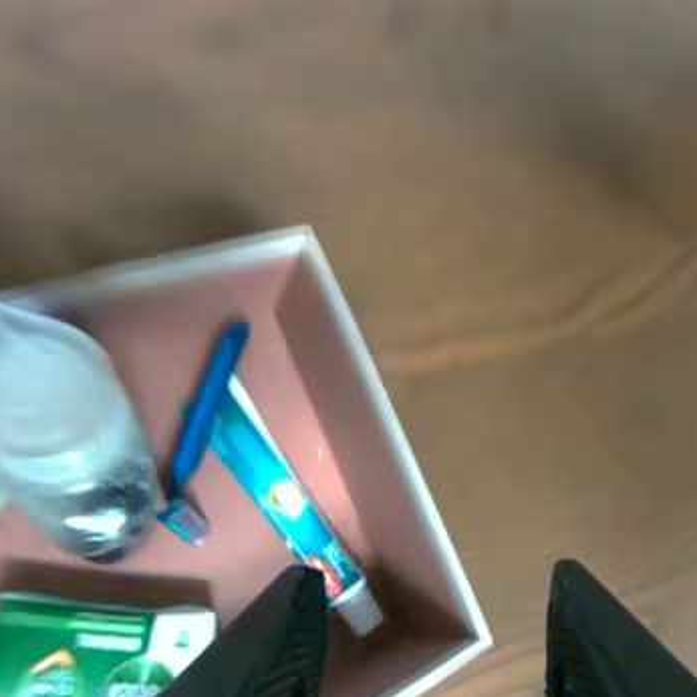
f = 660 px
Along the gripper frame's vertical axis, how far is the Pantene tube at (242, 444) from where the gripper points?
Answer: Move 104 mm down.
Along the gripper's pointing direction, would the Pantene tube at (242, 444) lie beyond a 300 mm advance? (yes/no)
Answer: No.
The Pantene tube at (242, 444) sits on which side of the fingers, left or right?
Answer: Pretty sure it's left.
